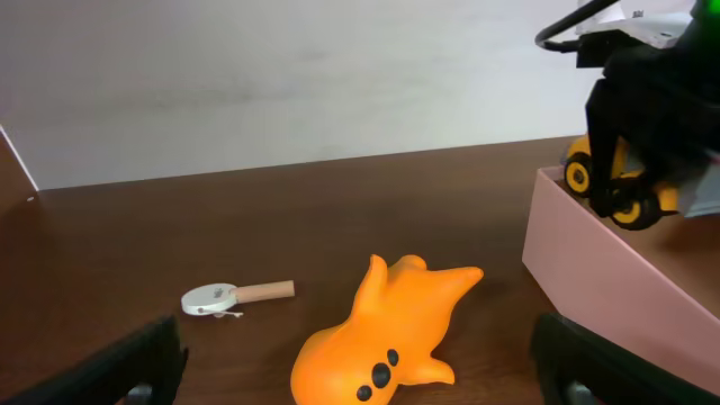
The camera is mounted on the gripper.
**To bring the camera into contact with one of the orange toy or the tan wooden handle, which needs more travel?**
the tan wooden handle

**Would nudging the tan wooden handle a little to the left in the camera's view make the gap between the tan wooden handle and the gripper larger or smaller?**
larger

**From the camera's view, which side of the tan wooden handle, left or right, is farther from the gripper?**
left

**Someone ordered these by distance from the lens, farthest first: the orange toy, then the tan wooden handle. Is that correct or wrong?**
wrong

